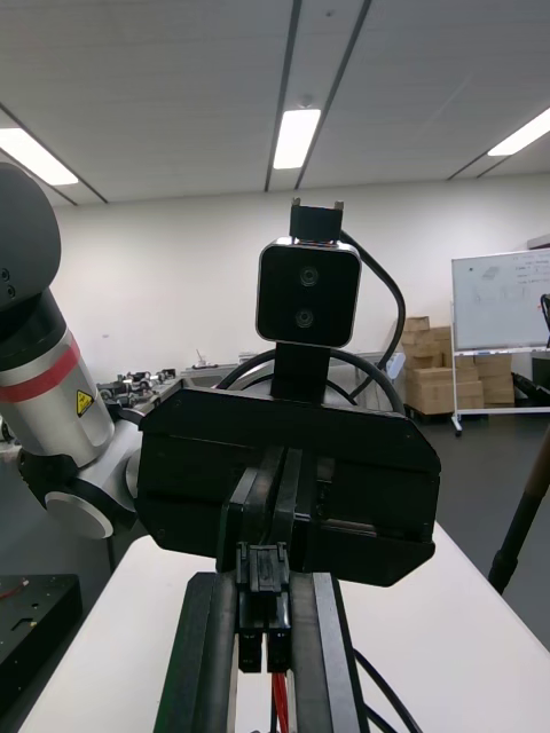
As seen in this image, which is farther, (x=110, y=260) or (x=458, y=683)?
(x=110, y=260)

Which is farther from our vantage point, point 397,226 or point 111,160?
point 397,226

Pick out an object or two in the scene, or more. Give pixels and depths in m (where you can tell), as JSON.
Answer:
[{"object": "red wire", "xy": [279, 699]}, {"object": "plug", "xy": [264, 624], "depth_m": 0.087}]

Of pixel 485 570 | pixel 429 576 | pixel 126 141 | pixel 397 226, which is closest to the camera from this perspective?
pixel 429 576

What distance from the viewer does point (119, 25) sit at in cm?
231.9

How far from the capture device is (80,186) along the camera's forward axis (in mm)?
4468

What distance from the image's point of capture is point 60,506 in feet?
1.27

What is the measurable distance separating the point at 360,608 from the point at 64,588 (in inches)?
62.61

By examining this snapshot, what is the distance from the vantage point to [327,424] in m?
0.17

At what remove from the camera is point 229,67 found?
2.75 meters

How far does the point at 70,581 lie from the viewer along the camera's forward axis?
1.92 m

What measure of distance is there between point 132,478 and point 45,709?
46.1 cm

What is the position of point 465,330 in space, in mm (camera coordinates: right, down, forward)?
(1795, -341, 4090)

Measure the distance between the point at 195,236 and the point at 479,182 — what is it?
319.5 cm

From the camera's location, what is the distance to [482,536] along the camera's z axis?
2.32 metres

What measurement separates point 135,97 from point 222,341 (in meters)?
2.50

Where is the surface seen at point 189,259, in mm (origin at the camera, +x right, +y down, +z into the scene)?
(-870, -1195, 4962)

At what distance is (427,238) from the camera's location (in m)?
4.91
